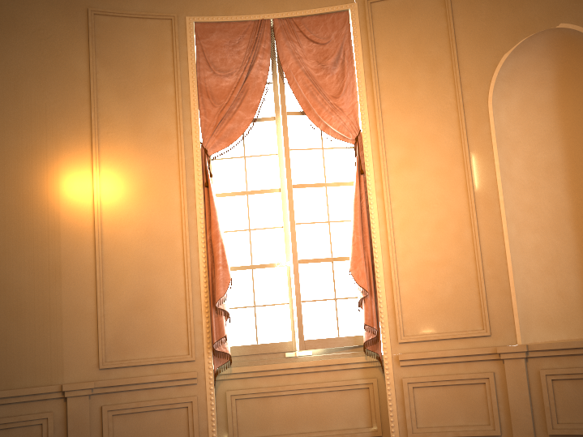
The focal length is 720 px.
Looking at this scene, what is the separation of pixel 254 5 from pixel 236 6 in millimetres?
149

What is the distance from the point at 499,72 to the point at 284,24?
1843 mm

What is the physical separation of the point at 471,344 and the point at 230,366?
1855mm

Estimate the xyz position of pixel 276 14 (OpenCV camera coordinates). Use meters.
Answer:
(-0.12, -1.71, 6.05)

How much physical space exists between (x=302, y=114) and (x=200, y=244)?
4.50 feet

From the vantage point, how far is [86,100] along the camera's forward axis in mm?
5665

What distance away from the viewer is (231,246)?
5955 mm

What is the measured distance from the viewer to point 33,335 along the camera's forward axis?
5.18 metres

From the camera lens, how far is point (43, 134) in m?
5.48

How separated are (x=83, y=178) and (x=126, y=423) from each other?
6.07 ft

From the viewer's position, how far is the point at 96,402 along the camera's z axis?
528 cm

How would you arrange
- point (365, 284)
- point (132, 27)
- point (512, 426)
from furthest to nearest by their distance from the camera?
point (132, 27), point (365, 284), point (512, 426)

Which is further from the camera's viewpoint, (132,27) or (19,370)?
(132,27)

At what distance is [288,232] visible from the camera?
5925 millimetres

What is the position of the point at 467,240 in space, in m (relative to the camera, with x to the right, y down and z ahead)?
(1.33, 0.17, 5.36)

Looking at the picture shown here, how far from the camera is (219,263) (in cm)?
553

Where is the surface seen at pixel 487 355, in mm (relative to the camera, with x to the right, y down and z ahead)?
(1429, 998, 5167)

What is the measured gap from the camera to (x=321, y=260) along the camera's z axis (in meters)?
5.81

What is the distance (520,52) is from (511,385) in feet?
8.16

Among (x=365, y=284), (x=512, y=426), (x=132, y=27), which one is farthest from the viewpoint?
(x=132, y=27)

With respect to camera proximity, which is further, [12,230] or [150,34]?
[150,34]

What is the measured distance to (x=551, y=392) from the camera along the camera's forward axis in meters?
4.91

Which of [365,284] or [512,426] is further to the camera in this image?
[365,284]
